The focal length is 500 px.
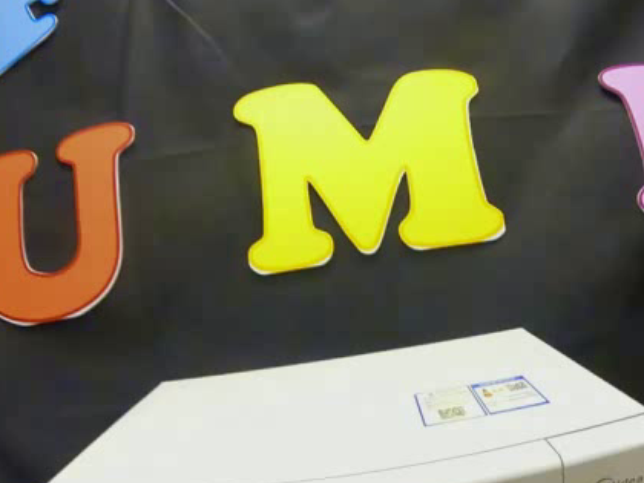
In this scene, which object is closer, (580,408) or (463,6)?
(580,408)

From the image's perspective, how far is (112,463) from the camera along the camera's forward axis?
0.28 metres

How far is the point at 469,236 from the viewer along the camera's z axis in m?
0.66

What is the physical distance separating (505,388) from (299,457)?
156mm

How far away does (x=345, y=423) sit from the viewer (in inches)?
11.86

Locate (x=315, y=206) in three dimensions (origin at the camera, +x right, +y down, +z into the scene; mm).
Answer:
(-11, -56, 677)

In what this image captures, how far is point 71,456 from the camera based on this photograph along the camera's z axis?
1.995ft

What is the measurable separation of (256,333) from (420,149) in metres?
0.37

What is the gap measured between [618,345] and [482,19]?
63.1 centimetres

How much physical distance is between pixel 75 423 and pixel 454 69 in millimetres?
808

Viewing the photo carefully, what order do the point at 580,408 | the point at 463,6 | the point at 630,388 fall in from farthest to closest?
the point at 463,6, the point at 630,388, the point at 580,408

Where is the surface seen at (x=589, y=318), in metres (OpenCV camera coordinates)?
(0.389, 0.119, 0.631)

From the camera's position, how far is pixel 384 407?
0.32m

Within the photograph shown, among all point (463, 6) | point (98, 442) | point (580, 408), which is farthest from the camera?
point (463, 6)

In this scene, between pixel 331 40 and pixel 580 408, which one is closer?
pixel 580 408

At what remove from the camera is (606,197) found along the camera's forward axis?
645 mm

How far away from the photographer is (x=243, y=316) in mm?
659

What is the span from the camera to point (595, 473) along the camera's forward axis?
0.20 metres

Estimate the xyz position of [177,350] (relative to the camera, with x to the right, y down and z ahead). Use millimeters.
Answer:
(-206, 160, 647)

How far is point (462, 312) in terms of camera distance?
25.61 inches

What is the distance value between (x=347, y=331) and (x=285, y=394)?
280mm

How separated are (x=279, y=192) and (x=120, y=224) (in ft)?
0.77

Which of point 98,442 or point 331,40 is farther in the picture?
point 331,40
